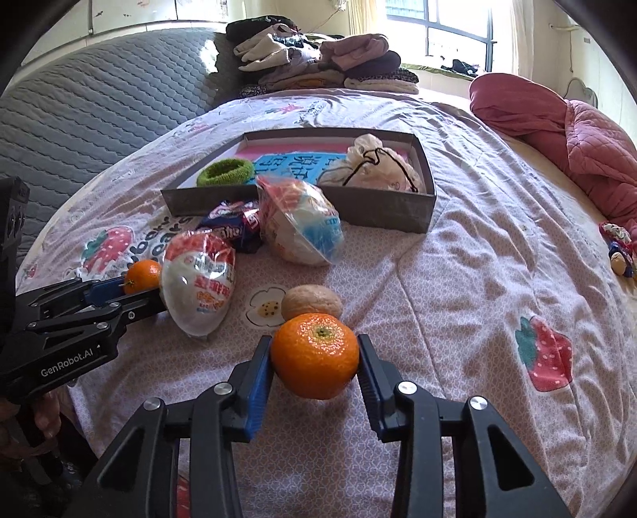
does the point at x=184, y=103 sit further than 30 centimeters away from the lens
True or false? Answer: True.
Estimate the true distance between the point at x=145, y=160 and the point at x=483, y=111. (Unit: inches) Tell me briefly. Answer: The point at x=483, y=111 lies at a distance from the point at x=145, y=160 of about 40.3 inches.
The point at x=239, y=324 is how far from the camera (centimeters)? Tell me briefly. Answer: The depth of the point at x=239, y=324 is 15.0 centimeters.
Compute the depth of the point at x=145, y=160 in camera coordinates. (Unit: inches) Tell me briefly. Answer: Along the camera's viewing axis, the point at x=145, y=160 is 17.4 inches out.
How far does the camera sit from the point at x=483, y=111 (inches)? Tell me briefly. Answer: The point at x=483, y=111 is at a depth of 20.7 inches.
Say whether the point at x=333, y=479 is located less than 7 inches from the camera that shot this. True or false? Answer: True.
